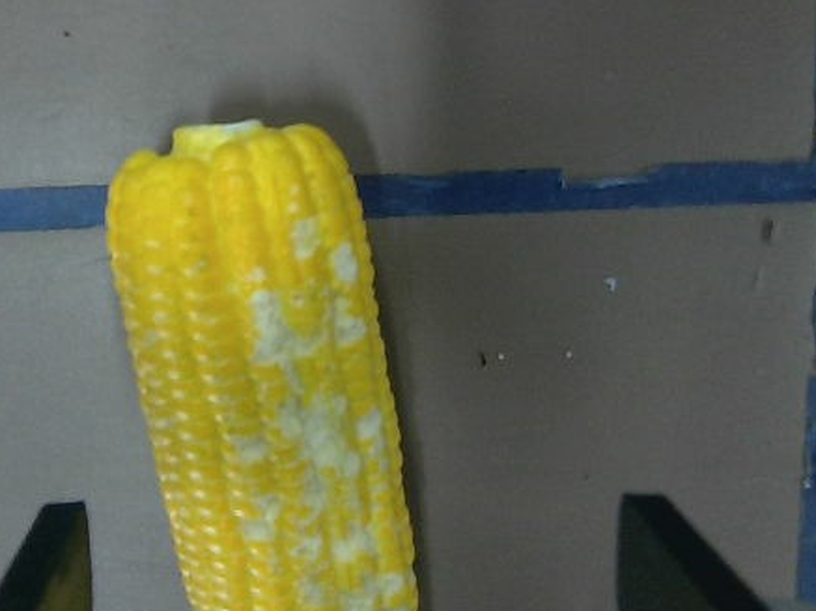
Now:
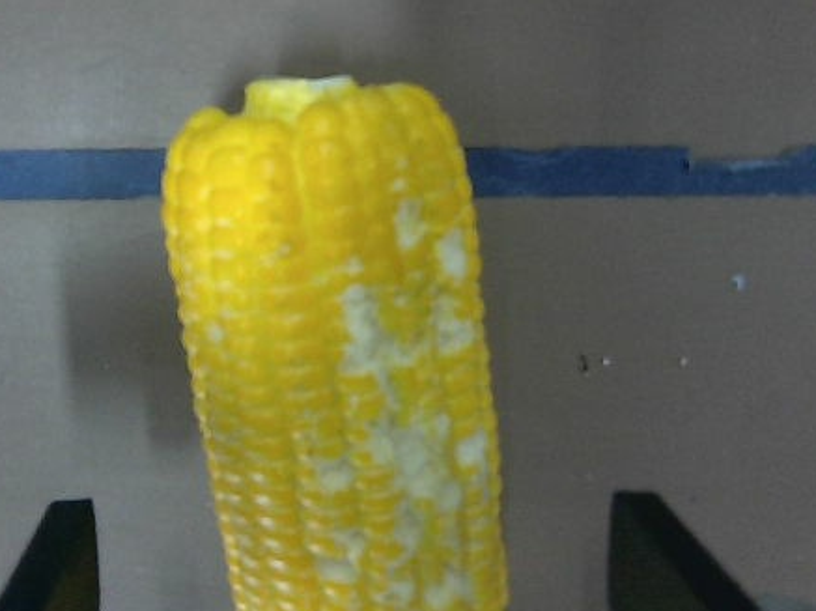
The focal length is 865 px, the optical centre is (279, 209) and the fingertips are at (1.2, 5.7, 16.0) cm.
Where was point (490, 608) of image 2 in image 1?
[393, 562]
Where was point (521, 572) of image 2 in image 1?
[444, 541]
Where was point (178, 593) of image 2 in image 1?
[139, 571]
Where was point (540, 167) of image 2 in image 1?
[434, 190]
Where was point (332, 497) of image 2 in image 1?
[250, 468]
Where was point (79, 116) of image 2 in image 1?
[40, 159]
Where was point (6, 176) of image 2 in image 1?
out of view
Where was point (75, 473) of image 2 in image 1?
[47, 467]
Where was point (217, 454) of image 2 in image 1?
[158, 440]
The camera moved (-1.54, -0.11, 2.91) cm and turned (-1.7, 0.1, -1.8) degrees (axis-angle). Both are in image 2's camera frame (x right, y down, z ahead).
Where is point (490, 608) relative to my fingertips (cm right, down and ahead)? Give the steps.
In image 1: (393, 562)
Lens distortion: small
With the camera's turn undone = (393, 562) rotated by (1.7, -0.1, 1.8) degrees = (380, 536)
Disparity in x = 380 − 490 = -110 px
Pixels from centre = 380 − 279 = 101 px
Depth = (focal length × move right − pixels from centre × move ahead) ÷ disparity = (865 × (-1.54) − 101 × 2.91) ÷ (-110) = (-1332.1 − 293.91) ÷ (-110) = -1626.01 ÷ (-110) = 14.8 cm
Right of the camera = (x − centre x) × depth ÷ focal length = (490 − 279) × 14.8 ÷ 865 = 3.6 cm
Down from the camera = (y − centre y) × depth ÷ focal length = (608 − 209) × 14.8 ÷ 865 = 6.8 cm
Offset = (right, down, depth) − fingertips = (3.6, 6.8, 14.8) − (1.2, 5.7, 16.0) = (2.4, 1.1, -1.2) cm
Is that point where the fingertips would close? maybe
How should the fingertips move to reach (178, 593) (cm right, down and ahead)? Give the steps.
In image 1: (139, 571)
Lens distortion: small
With the camera's turn undone = (139, 571) rotated by (1.7, -0.1, 1.8) degrees = (128, 537)
Disparity in y = 537 − 593 = -56 px
Pixels from centre = 537 − 209 = 328 px
Depth = (focal length × move down − pixels from centre × move ahead) ÷ disparity = (865 × (-0.11) − 328 × 2.91) ÷ (-56) = (-95.15 − 954.48) ÷ (-56) = -1049.63 ÷ (-56) = 18.7 cm
Right of the camera = (x − centre x) × depth ÷ focal length = (178 − 279) × 18.7 ÷ 865 = -2.2 cm
Down from the camera = (y − centre y) × depth ÷ focal length = (593 − 209) × 18.7 ÷ 865 = 8.3 cm
Offset = (right, down, depth) − fingertips = (-2.2, 8.3, 18.7) − (1.2, 5.7, 16.0) = (-3.4, 2.6, 2.7) cm
Is that point where the fingertips would close? no
